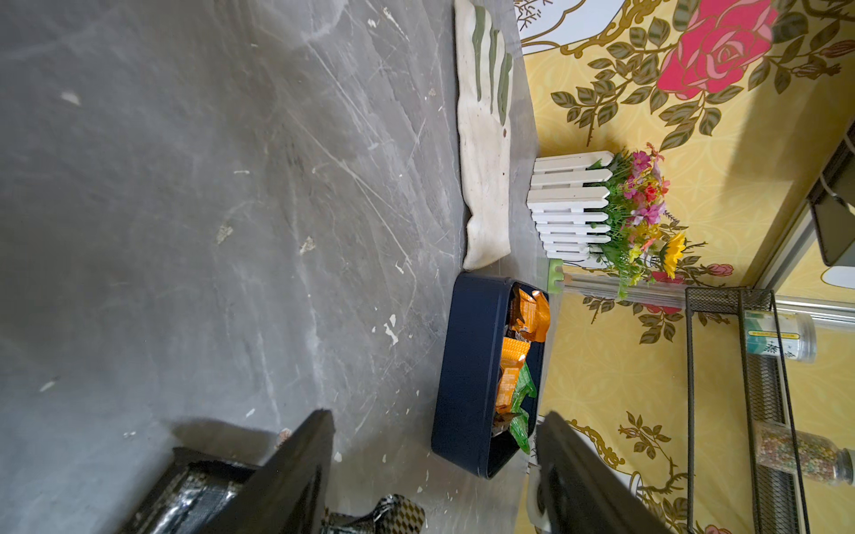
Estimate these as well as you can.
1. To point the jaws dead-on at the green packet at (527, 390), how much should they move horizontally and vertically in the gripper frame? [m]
right by 0.123 m, down by 0.220 m
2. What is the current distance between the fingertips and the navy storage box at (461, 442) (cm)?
22.4 cm
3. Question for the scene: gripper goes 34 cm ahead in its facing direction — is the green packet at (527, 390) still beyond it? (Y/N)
N
